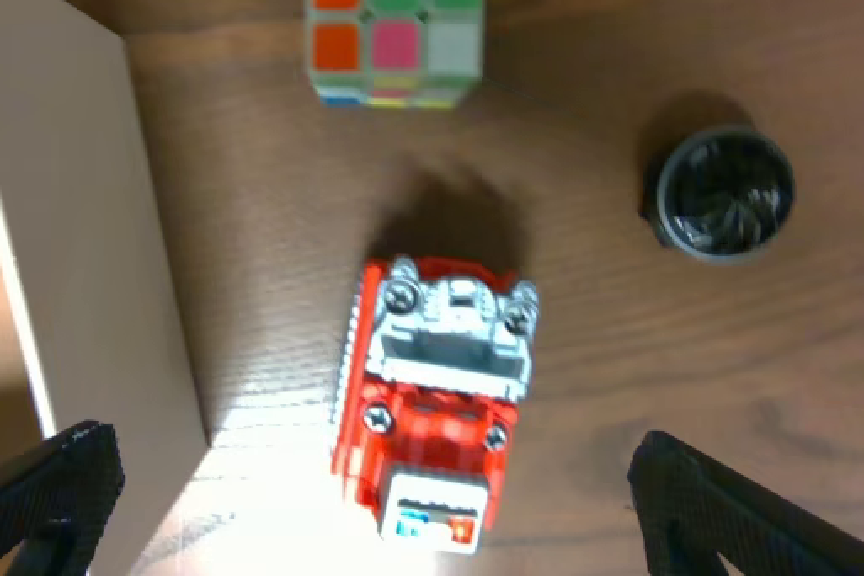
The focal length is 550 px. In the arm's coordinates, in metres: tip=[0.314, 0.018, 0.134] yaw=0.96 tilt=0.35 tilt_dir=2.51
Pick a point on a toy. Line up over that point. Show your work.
Toy: at (435, 368)
Going straight down, the gripper lands at: (368, 354)
Offset right in the image ≈ 0.022 m
Offset up in the image ≈ -0.003 m
Image right, in the arm's axes = (cos(yaw), sin(yaw)) = (cos(0.96), sin(0.96)) = (0.574, 0.819)
Image up, in the arm's axes = (-sin(yaw), cos(yaw)) = (-0.819, 0.574)
Move = offset right × image right + offset up × image up = 0.022 × (0.574, 0.819) + (-0.003) × (-0.819, 0.574) = (0.015, 0.016) m
Goal = tip + move = (0.314, 0.018) + (0.015, 0.016) = (0.329, 0.034) m
Distance to move = √(0.015² + 0.016²) = 0.022 m
Lined up already (within 0.02 m)? 0.022 ≥ 0.02, so no
